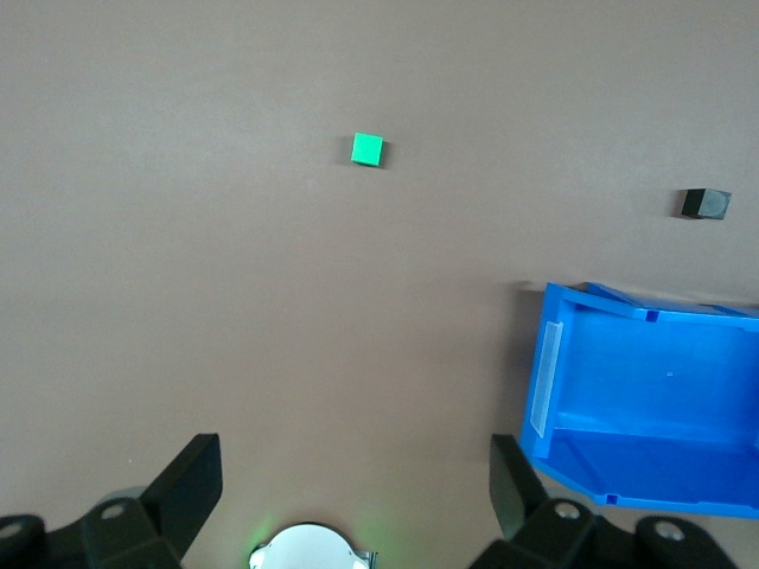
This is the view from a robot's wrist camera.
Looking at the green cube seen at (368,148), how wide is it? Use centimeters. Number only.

3.7

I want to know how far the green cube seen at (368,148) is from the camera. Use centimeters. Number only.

57.1

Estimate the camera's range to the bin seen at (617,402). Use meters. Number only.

0.664

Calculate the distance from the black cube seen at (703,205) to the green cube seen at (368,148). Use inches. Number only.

16.9

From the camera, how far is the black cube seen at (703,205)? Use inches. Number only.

22.7

